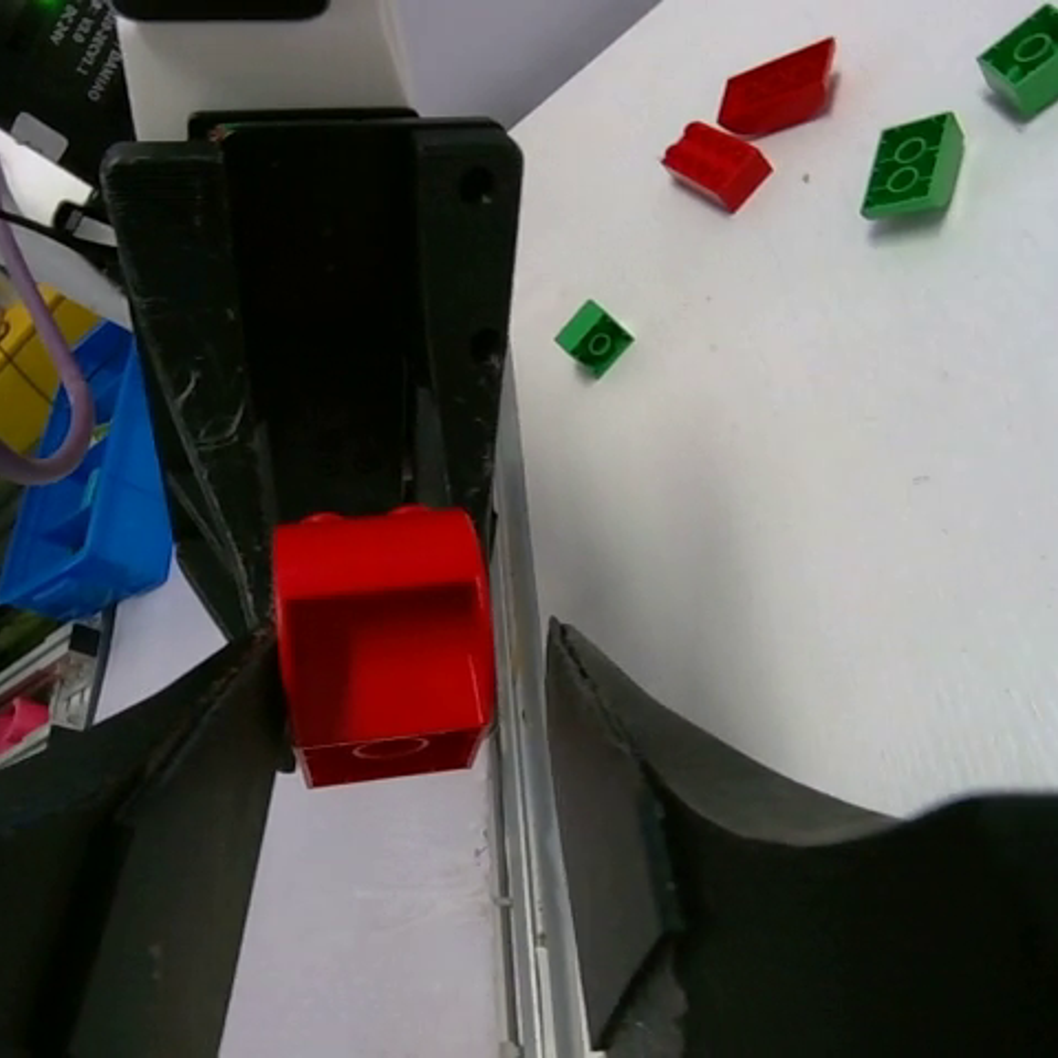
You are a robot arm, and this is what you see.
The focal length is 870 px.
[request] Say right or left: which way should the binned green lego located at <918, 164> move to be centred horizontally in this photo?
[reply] left
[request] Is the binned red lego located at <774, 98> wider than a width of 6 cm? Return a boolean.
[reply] False
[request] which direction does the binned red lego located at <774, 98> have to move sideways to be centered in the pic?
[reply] left
